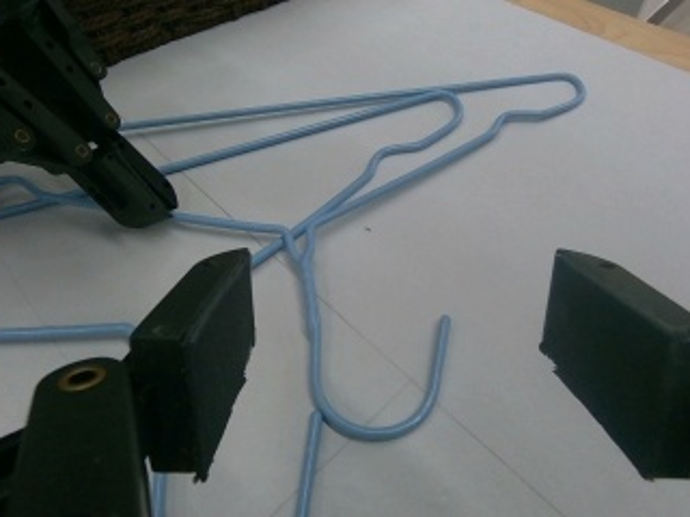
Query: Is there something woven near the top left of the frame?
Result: Yes, part of a dark brown woven item is visible there.
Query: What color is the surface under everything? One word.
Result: White
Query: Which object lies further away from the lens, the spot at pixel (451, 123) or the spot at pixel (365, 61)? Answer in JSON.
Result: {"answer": "spot at pixel (365, 61)"}
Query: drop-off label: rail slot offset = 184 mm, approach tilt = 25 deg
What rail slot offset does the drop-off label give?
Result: The rail slot offset is 184 mm.
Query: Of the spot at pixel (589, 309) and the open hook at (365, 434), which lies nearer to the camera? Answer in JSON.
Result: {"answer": "spot at pixel (589, 309)"}
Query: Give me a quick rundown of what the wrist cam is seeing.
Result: Several blue hangers are lying tangled on a white surface, with one curved hook in the middle of the view. Dark gripper jaws frame the shot at the lower left and right, and another dark mechanical part reaches in from the upper left. Part of a brown woven item shows at the top left.
